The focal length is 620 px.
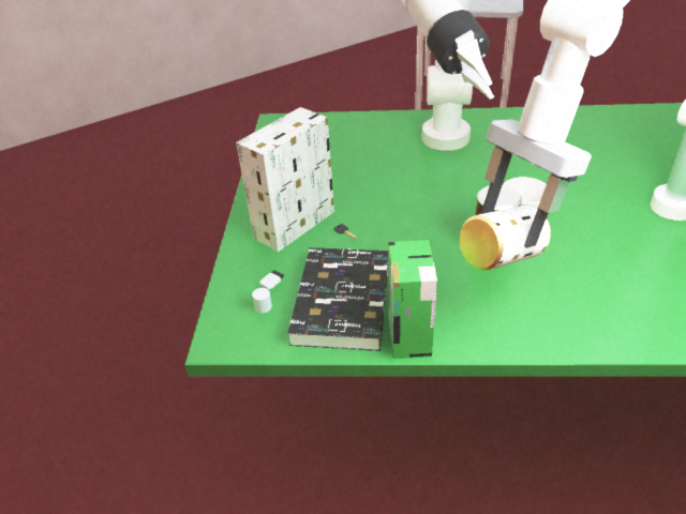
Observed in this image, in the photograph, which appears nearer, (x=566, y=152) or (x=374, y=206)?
(x=566, y=152)

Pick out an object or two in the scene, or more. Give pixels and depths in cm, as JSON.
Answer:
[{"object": "box", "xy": [411, 299], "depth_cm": 84.9}, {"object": "plug", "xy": [271, 280], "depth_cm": 106.2}, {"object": "book", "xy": [341, 300], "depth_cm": 99.1}]

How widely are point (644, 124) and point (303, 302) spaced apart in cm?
94.7

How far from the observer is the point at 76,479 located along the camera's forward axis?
150.1cm

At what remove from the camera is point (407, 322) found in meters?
0.879

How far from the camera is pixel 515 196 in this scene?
3.425 ft

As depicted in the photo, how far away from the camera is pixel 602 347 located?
0.927 meters

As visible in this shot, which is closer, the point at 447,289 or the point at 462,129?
the point at 447,289

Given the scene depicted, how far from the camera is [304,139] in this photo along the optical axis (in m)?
1.066

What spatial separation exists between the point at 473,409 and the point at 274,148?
36.60 inches

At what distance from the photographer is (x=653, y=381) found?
163.7 cm

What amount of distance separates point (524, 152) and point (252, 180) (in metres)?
0.481

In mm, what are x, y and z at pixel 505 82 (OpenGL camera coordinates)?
(705, 756, -2691)

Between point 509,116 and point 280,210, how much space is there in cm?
69.2

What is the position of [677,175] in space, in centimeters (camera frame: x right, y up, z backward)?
(60.0, 14.7, -111.1)

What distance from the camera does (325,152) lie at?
1124 millimetres

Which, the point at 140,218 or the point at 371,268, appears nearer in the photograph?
the point at 371,268

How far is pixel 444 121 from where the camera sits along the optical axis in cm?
135.1
